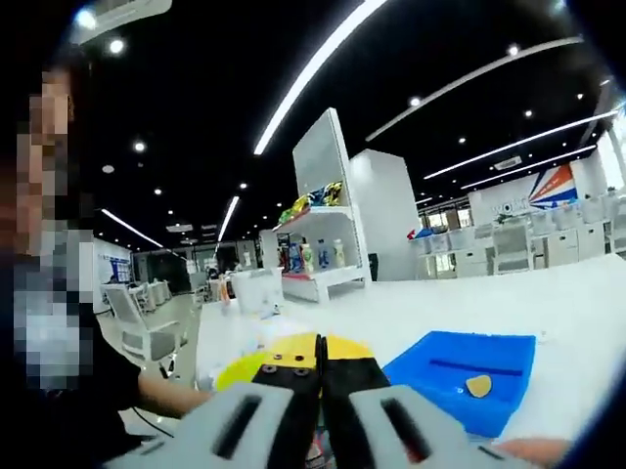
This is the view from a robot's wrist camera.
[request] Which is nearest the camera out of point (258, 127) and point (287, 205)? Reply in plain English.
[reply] Point (258, 127) is closest.
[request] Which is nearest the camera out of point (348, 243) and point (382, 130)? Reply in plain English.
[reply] Point (348, 243) is closest.
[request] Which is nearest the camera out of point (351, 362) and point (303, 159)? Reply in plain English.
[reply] Point (351, 362) is closest.
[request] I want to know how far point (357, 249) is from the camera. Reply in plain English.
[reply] Close to 1.30m.
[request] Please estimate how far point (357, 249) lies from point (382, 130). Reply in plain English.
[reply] About 2.49m.
